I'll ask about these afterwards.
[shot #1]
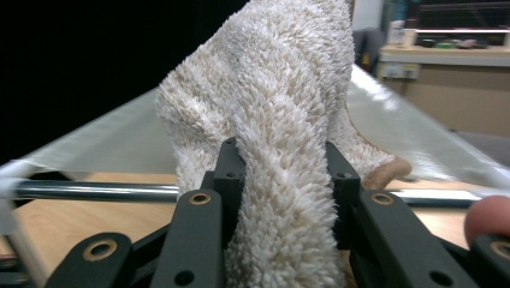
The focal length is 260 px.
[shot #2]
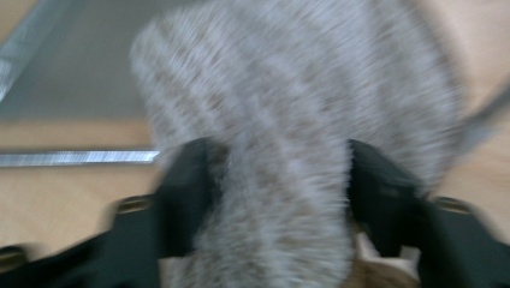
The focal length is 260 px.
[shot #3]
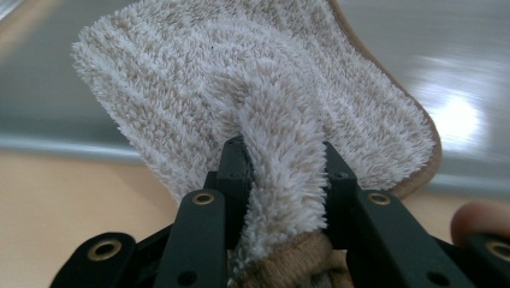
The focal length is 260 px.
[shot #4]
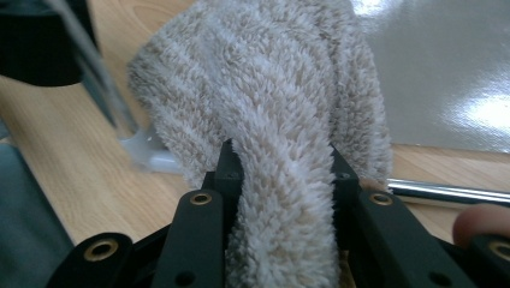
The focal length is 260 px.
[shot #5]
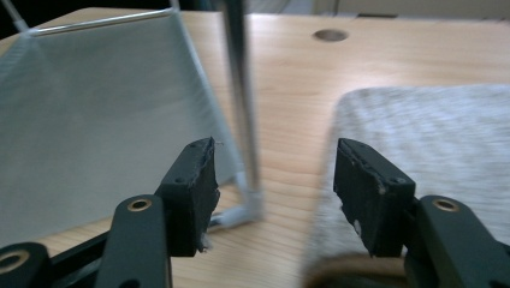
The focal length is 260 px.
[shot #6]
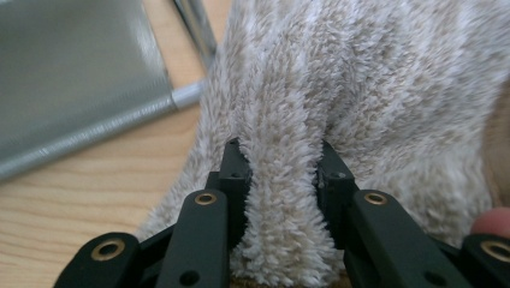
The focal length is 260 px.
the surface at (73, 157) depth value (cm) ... 15
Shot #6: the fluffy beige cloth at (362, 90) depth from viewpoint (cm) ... 10
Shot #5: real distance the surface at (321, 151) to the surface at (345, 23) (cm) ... 30
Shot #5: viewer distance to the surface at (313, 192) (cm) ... 18
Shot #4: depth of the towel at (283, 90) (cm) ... 9
